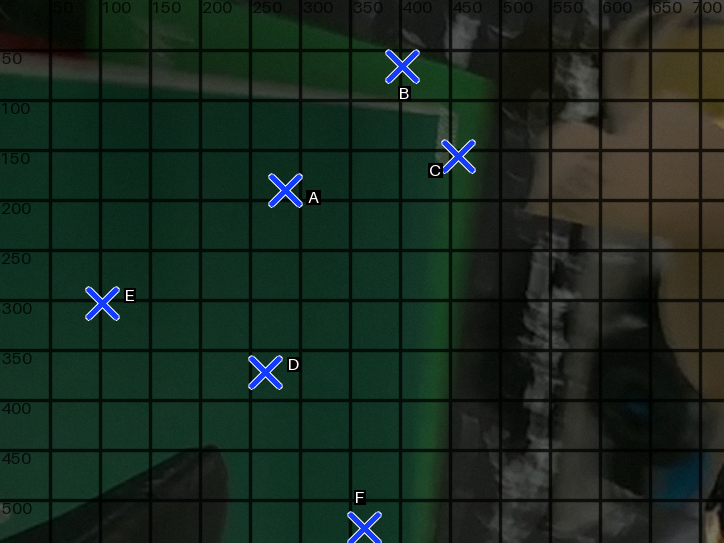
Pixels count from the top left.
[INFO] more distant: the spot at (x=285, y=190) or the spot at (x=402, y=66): spot at (x=402, y=66)
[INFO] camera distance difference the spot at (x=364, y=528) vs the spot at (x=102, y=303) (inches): 5.0
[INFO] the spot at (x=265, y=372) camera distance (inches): 14.0
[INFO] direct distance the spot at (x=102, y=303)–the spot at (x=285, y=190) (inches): 3.5
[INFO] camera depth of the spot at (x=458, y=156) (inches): 19.3
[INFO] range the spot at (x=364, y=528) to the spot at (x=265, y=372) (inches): 4.5
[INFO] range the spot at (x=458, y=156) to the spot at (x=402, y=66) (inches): 2.9
